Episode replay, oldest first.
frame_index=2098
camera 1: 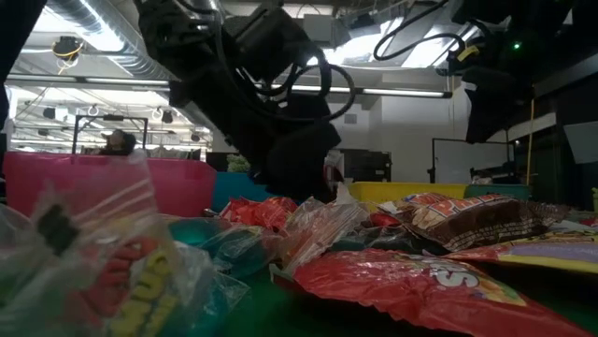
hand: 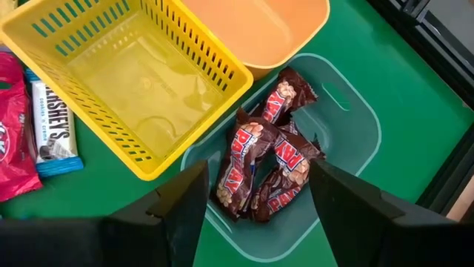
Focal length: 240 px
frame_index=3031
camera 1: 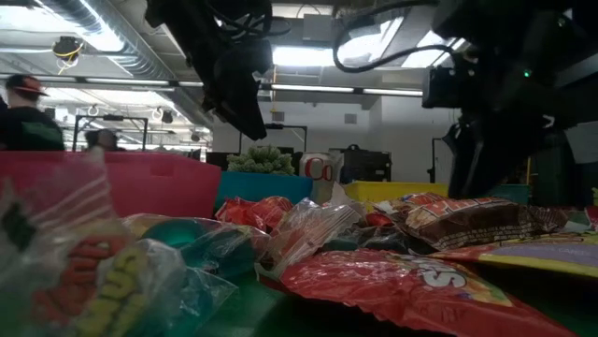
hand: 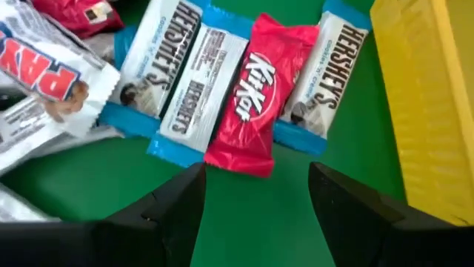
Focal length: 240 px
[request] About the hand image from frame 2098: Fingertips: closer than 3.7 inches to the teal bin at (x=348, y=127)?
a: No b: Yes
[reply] a
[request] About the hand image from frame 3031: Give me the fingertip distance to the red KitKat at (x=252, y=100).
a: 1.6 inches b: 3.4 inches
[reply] a
